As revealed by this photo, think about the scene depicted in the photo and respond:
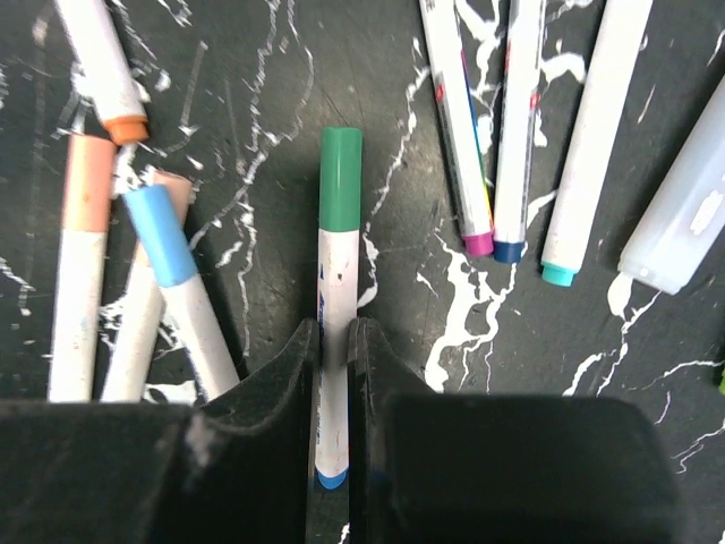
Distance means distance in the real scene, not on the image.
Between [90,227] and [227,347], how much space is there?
5.9 cm

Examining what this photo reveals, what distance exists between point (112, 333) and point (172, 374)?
0.085 ft

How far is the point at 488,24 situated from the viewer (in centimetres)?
13.9

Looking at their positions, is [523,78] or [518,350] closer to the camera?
[523,78]

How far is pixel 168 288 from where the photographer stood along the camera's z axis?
137 millimetres

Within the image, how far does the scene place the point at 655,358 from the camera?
0.549 ft

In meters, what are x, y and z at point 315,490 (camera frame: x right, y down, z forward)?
(-0.019, 0.086, 0.179)

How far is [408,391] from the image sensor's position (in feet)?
0.276

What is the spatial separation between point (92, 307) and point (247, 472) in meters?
0.130

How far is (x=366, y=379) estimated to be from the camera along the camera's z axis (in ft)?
0.296

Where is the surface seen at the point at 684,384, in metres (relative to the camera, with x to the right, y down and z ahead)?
(0.124, 0.042, 0.170)

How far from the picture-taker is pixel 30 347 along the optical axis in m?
0.162

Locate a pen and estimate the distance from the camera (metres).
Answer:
(335, 283), 0.136 metres

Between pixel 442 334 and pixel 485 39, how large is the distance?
0.100 metres

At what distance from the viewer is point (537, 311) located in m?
0.162

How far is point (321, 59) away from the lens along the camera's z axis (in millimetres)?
140

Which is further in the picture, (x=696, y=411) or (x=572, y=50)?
(x=696, y=411)
